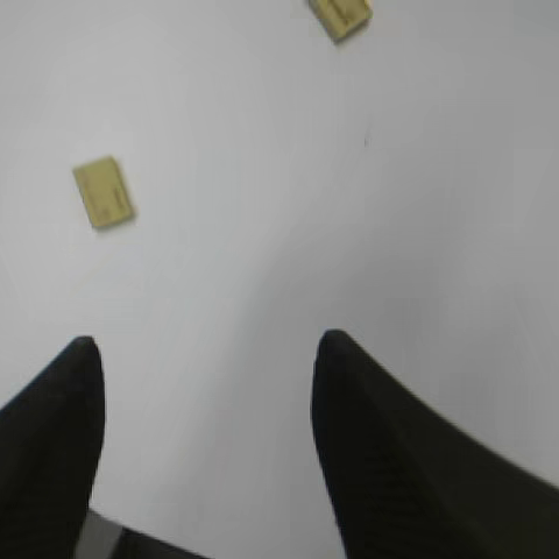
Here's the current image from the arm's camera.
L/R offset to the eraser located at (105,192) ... left: 49 millimetres
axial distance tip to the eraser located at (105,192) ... 169 millimetres
